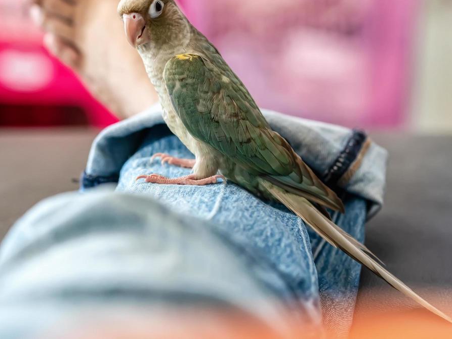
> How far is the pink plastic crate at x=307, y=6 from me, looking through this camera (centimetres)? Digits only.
160.9
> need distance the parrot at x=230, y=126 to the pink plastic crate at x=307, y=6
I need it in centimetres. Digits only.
101.5
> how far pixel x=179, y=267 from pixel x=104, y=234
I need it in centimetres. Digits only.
4.2
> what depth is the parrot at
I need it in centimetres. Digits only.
61.2
